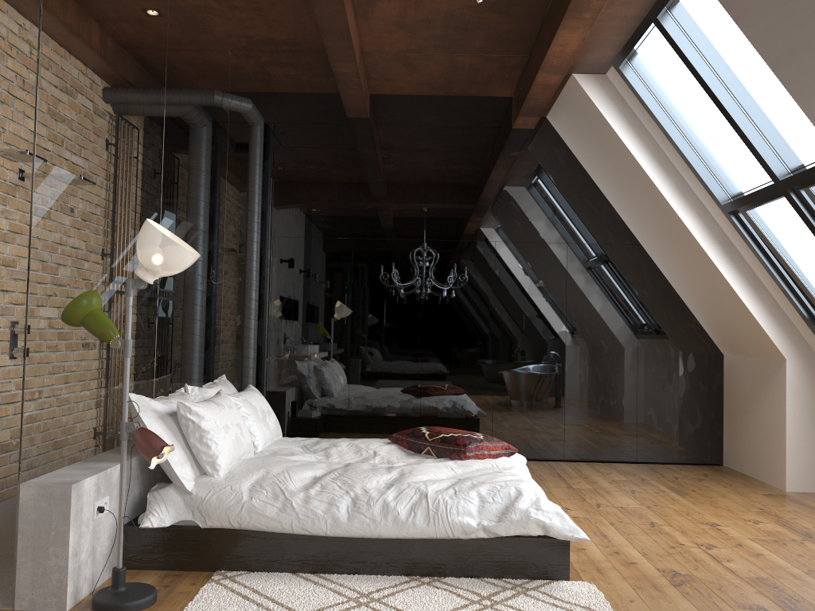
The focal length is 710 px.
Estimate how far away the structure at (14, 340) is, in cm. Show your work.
Endpoints: (15, 320), (12, 359)
Physical size: about 25.2 cm
Size in the image = sqrt((15 - 12)^2 + (359 - 320)^2) = 39 px
Depth = focal length * physical size / size in the image = 710 * 25.2 / 39 = 458.8 cm
